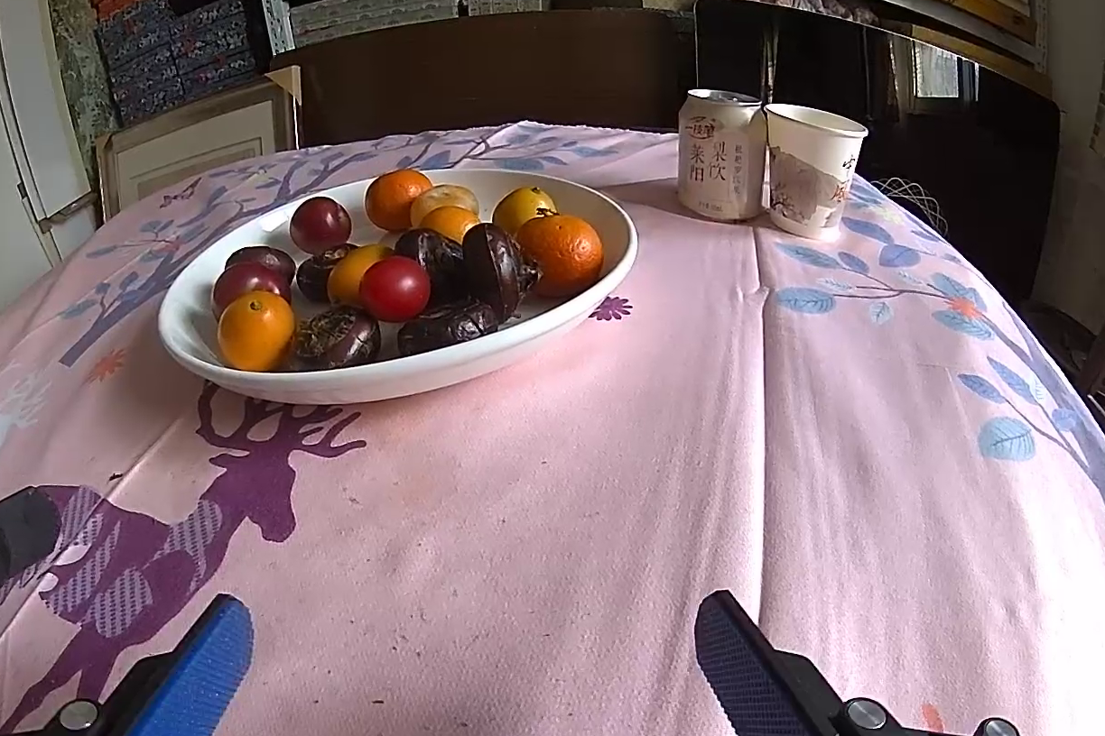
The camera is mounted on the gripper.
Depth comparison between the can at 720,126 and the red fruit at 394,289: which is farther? can
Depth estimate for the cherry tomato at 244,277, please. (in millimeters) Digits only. 249
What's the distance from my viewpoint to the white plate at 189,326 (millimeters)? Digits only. 260
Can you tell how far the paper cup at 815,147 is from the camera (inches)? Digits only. 10.5
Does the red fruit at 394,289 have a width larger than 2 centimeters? Yep.
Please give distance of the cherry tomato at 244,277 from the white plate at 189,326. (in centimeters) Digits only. 4.3
